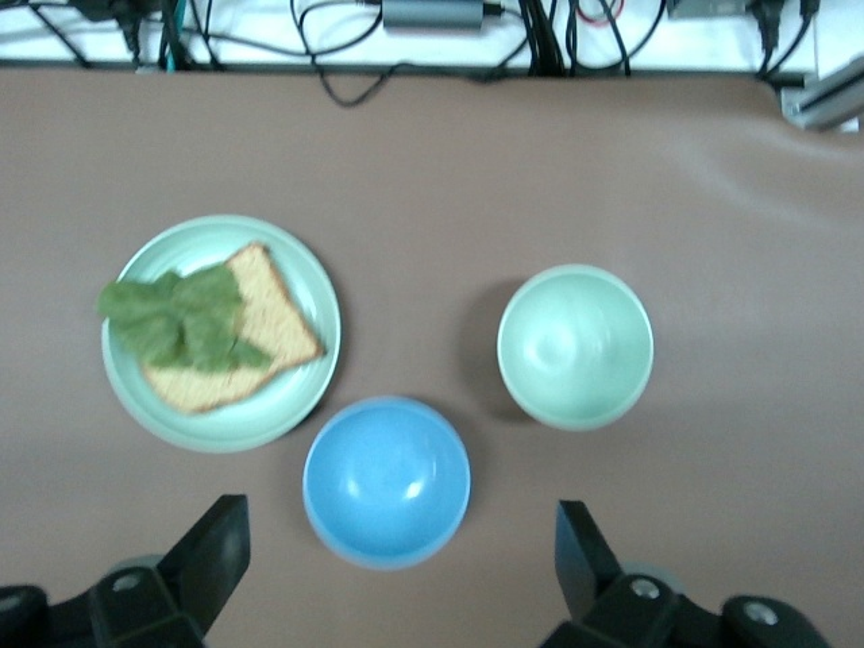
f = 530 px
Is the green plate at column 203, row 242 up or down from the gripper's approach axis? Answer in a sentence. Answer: For pointing at the green plate at column 203, row 242, the required vertical shift in the gripper frame is up.
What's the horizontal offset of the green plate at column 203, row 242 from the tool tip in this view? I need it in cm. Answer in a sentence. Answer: The left/right displacement of the green plate at column 203, row 242 relative to the tool tip is 20 centimeters left.
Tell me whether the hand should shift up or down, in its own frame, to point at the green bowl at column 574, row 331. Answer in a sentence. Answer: In the gripper's frame, pointing straight at the green bowl at column 574, row 331 requires the gripper to move up.
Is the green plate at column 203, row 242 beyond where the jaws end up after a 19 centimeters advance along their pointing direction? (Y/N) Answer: Y
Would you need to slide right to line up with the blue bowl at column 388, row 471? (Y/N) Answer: N
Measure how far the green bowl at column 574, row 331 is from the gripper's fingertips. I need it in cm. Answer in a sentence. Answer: The green bowl at column 574, row 331 is located 35 centimeters from the end effector's fingertips.
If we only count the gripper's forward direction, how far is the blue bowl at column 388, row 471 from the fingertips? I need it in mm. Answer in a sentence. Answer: Looking down the gripper's axis, the fingertips are behind the blue bowl at column 388, row 471 by 299 millimeters.
